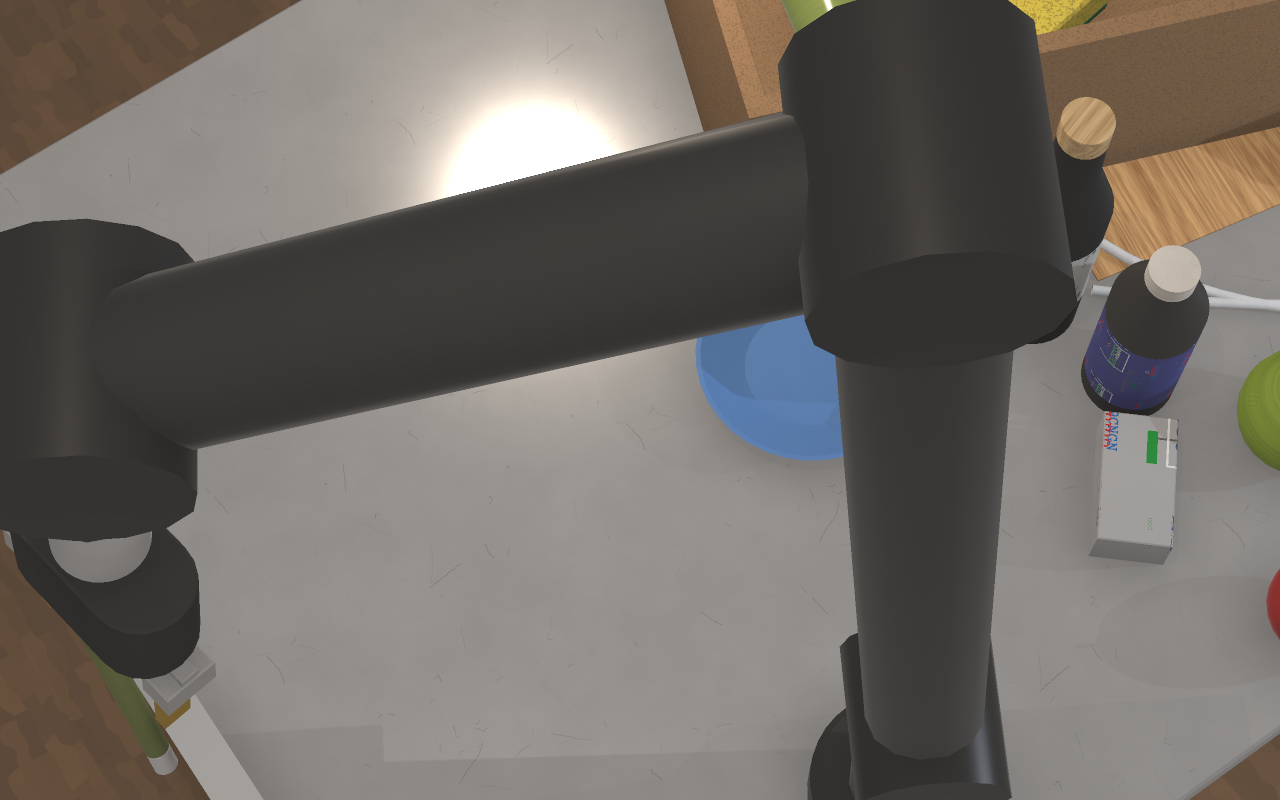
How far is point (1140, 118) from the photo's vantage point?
1575mm

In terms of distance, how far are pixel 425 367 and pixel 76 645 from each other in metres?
1.756

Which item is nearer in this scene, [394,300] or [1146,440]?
[394,300]

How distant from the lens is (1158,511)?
150.0 centimetres

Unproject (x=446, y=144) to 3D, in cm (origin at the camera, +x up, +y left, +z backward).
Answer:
(16.7, 12.6, -163.6)

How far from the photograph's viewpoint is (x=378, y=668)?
1497mm

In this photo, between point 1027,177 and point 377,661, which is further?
point 377,661

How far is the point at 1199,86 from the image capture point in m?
1.555

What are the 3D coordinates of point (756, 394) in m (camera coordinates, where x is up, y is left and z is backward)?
(0.003, -0.073, -1.562)

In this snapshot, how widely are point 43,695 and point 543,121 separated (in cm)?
107.2

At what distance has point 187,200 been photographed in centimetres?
162.0

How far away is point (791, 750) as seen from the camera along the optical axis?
4.844ft

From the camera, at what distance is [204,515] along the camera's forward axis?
1.535 metres

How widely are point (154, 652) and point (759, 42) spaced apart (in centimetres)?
78.1

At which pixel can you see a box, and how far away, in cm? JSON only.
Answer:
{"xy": [1134, 488], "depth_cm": 150.6}

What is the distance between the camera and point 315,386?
2.682 feet

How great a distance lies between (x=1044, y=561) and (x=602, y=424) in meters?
0.284

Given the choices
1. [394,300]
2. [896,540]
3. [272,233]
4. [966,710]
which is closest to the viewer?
[394,300]
